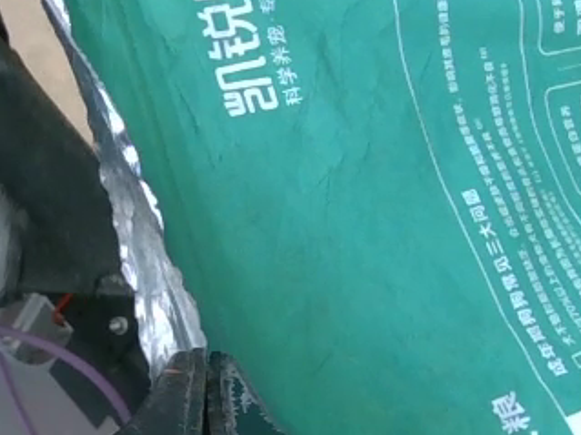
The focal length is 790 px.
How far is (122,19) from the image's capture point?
0.159 metres

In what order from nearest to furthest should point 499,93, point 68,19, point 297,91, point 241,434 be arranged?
point 241,434, point 68,19, point 297,91, point 499,93

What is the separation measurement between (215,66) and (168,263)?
0.045m

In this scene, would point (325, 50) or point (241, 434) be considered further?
point (325, 50)

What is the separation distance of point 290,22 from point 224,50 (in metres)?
0.017

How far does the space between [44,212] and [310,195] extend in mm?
59

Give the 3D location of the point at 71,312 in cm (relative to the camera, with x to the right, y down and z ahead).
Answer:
(-16.9, 7.3, 59.5)

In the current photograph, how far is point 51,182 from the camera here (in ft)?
0.566

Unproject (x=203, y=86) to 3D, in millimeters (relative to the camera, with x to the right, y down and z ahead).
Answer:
(-18, -27, 165)

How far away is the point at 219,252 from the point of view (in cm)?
16.0

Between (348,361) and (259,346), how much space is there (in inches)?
0.82

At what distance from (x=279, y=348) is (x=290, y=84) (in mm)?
57

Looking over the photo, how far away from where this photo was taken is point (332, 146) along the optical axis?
17.7 centimetres

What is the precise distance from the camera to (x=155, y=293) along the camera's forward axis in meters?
0.145

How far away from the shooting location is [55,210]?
0.171 meters

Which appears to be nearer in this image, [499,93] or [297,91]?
[297,91]

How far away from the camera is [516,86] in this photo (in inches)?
8.27

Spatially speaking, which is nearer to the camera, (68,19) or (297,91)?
(68,19)

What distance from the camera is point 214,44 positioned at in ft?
0.549

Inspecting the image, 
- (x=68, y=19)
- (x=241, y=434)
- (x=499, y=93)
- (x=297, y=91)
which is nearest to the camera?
(x=241, y=434)

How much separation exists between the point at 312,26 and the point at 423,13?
32 millimetres

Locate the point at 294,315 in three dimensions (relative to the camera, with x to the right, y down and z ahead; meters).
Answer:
(0.000, 0.021, 0.164)

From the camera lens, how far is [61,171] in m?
0.173
